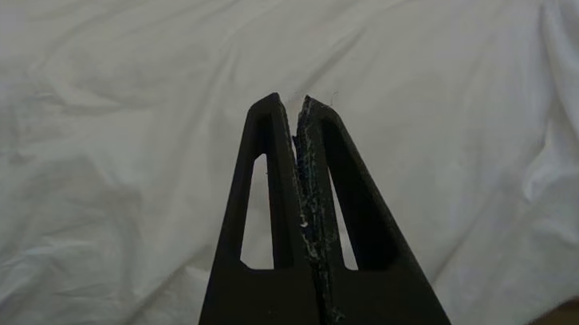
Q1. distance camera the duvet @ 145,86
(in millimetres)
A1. Roughly 480 mm.

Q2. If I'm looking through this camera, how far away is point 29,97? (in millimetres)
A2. Roughly 469 mm.

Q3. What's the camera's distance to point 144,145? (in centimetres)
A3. Roughly 46.2 cm.

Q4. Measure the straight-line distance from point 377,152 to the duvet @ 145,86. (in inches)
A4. Roughly 8.9 in.

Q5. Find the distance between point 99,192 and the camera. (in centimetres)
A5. Roughly 45.2 cm.

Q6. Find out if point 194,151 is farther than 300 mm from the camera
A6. Yes.

